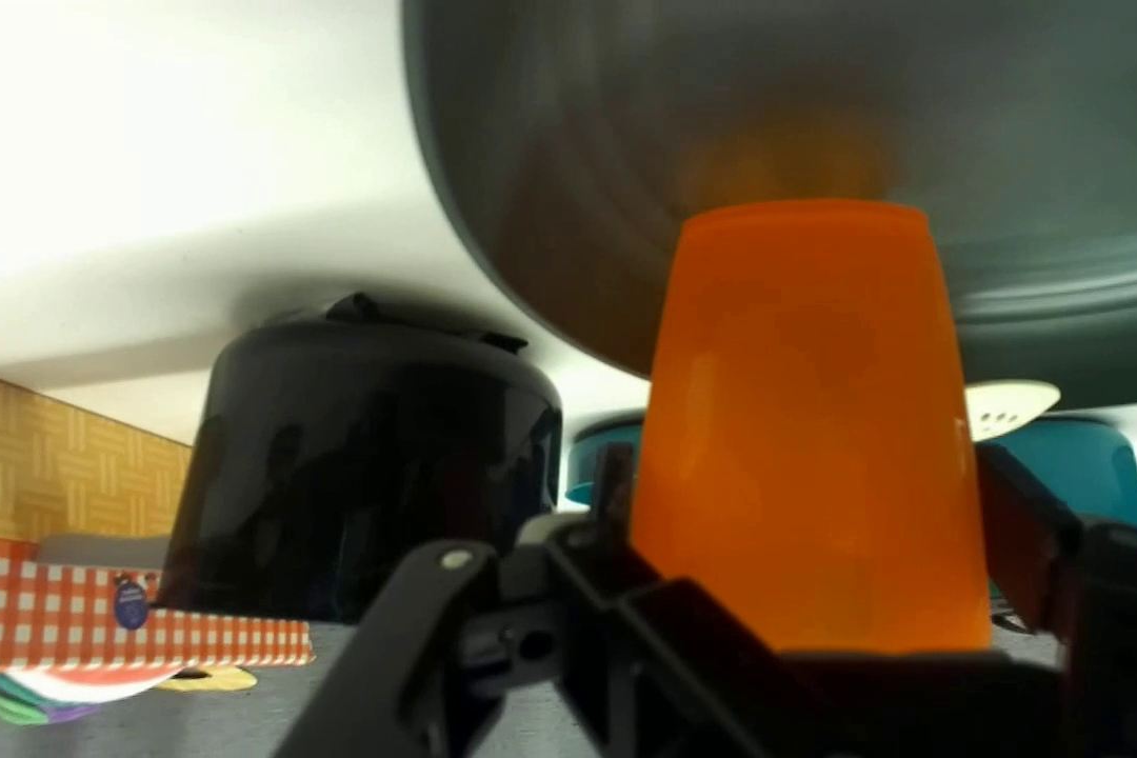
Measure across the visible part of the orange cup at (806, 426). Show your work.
Actual span ≈ 6.0 cm
Edges: (644, 426), (966, 426)
Span in the image = 966 - 644 = 322 px
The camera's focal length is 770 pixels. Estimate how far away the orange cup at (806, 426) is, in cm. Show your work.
Depth = focal length × actual span / span in the image = 770 × 6.0 / 322 = 14.3 cm
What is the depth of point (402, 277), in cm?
21.2
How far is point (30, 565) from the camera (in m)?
0.269
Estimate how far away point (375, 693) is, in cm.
8.8
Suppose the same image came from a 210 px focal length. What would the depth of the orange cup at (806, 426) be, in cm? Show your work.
Depth = focal length × actual span / span in the image = 210 × 6.0 / 322 = 3.9 cm
